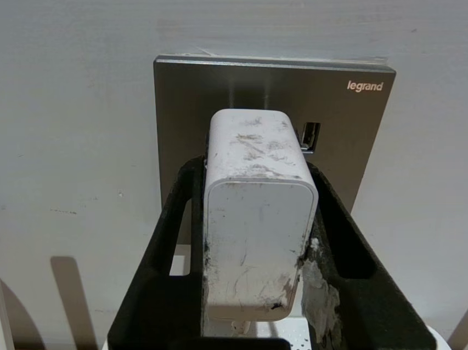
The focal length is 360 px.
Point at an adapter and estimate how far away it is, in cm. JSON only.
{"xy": [259, 213], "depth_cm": 9.9}
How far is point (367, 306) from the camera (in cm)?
7.2
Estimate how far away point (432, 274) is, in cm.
19.6
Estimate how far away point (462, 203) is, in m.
0.169
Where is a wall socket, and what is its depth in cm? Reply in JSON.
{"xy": [349, 115], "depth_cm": 13.6}
